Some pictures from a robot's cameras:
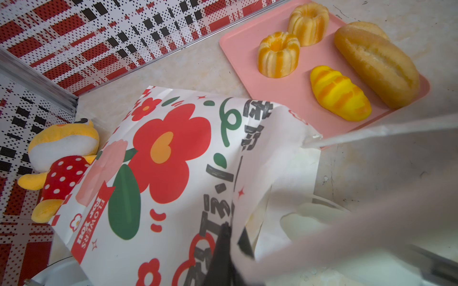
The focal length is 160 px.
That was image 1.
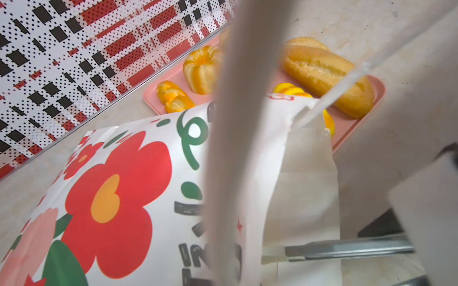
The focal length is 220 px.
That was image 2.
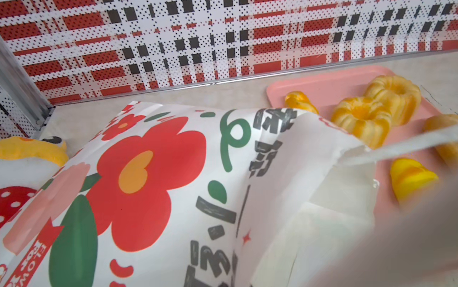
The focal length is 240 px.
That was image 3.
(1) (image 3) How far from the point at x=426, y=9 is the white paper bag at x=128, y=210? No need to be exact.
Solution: 730 millimetres
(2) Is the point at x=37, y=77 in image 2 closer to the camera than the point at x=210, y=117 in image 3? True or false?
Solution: False
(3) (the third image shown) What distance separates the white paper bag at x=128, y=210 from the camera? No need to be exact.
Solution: 133 millimetres
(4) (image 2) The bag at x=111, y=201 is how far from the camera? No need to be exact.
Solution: 132 millimetres
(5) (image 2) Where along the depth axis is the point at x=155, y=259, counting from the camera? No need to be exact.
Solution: 107 millimetres
